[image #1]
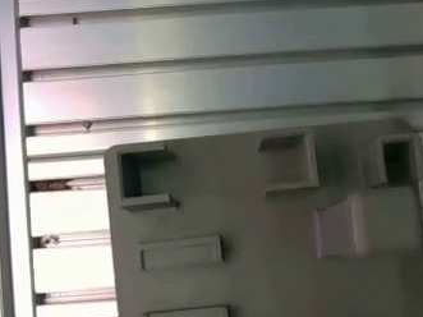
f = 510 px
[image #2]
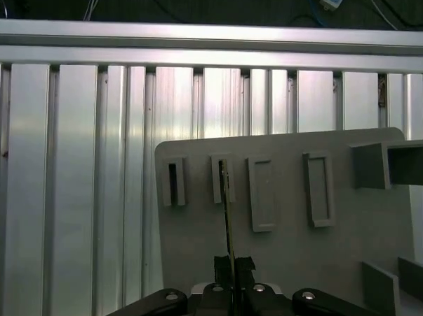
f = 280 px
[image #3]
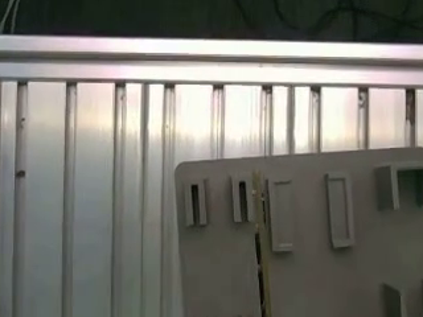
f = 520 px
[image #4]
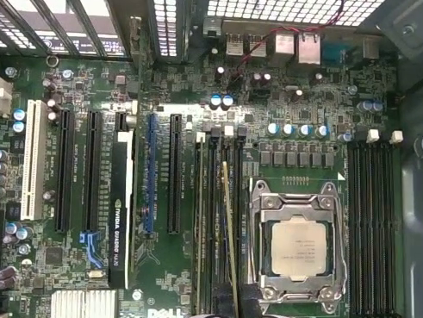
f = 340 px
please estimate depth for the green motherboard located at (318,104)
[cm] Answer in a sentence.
I'd estimate 28.0 cm.

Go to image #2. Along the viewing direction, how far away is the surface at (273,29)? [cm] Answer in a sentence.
It's 23.6 cm away.

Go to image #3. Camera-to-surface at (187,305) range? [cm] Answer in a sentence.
Its depth is about 41.3 cm.

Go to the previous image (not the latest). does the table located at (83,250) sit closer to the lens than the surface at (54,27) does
yes

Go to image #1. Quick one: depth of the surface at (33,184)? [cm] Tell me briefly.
Approximately 37.1 cm.

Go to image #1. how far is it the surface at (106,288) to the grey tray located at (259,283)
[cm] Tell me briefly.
10.7 cm

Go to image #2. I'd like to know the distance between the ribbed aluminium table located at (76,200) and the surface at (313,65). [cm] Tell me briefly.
Best guess: 22.9 cm.

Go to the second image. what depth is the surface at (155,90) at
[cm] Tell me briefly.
Roughly 23.5 cm.

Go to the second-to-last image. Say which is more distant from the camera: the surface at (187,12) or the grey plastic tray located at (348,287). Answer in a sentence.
The more distant is the surface at (187,12).

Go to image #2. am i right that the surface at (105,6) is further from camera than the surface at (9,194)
yes

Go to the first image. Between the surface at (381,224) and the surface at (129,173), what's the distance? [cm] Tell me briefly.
Close to 17.8 cm.

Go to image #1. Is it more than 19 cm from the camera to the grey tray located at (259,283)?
yes

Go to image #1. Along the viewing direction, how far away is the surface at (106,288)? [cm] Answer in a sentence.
I'd say 35.2 cm.

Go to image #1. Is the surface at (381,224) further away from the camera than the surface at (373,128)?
no

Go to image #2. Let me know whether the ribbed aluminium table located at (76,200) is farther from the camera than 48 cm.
no

